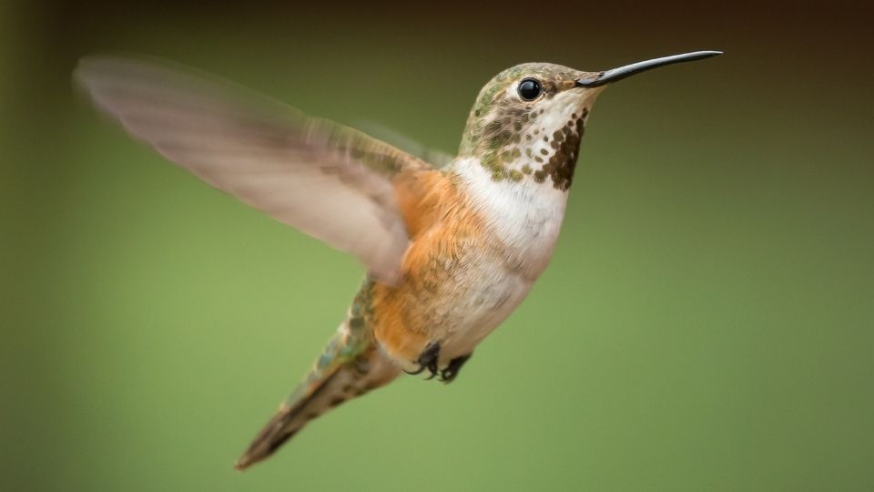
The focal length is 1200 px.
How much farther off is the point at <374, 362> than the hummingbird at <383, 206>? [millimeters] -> 22 millimeters.
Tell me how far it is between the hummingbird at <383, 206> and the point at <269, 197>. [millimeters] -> 15 millimeters.
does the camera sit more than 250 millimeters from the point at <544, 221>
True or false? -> False.
